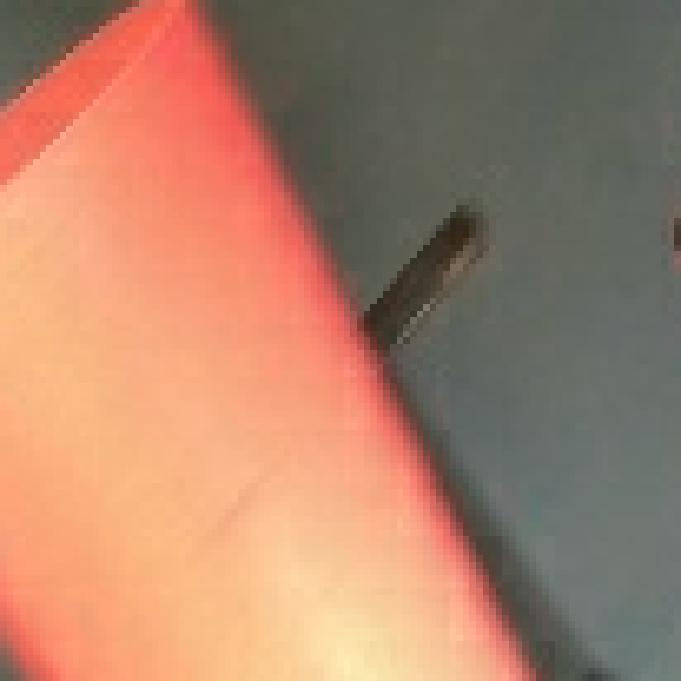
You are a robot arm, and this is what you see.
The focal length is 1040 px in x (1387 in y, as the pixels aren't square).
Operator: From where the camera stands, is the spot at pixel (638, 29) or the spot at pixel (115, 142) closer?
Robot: Should be the spot at pixel (115, 142).
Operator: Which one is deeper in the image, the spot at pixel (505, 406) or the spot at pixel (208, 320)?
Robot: The spot at pixel (505, 406) is deeper.
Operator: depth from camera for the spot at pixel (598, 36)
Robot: 265 mm from the camera.
